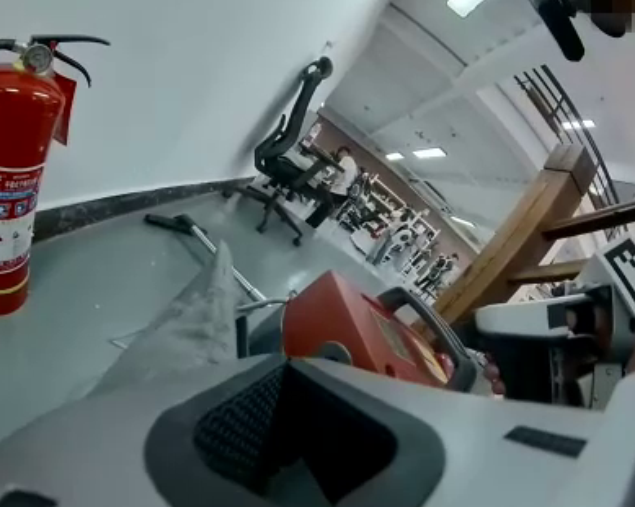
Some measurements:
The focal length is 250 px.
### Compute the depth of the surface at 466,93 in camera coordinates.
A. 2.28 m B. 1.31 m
A.

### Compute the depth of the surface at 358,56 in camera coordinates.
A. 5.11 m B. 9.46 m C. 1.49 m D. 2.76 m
D.

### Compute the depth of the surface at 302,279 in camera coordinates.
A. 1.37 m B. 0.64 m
A.

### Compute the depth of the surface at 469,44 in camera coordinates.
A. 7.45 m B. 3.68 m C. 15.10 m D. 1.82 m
D.

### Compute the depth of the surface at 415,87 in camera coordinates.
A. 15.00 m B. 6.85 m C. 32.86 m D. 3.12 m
D.

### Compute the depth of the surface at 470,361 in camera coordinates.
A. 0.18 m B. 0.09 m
A.

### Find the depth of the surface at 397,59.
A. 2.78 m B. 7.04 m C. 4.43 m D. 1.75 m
A.

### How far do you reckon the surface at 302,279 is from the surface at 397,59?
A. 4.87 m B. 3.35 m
B.

